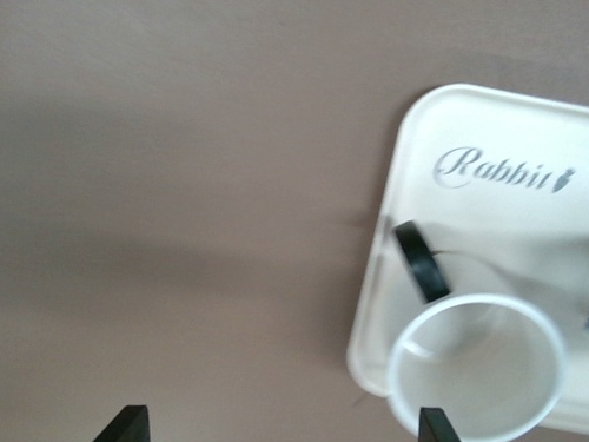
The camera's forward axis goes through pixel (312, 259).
Q1. Using the camera's axis convention (x right, y down, z forward), give the vector in centimeters that goes from the gripper's fingertips to the cup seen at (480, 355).
A1. (12.7, 0.4, 15.3)

